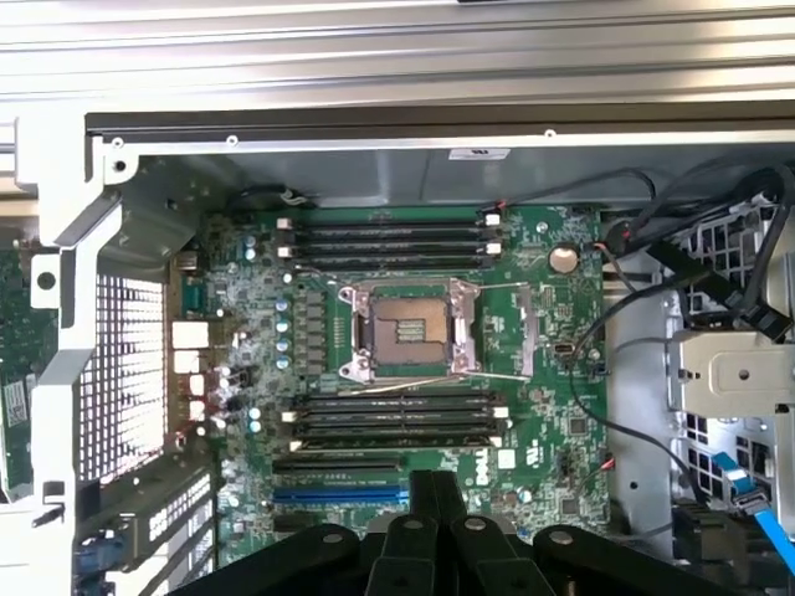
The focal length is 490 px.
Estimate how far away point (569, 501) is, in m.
0.351
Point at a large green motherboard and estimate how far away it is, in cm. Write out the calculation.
Location: (404, 340)
Endpoints: (219, 389), (569, 362)
Size in pixels = √((569 − 219)² + (389 − 362)²) = 351 px
Actual size ≈ 25.4 cm
Depth = focal length × actual size ÷ size in pixels = 490 × 25.4 ÷ 351 = 35.5 cm
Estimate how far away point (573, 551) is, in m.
0.095
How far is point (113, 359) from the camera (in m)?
0.262
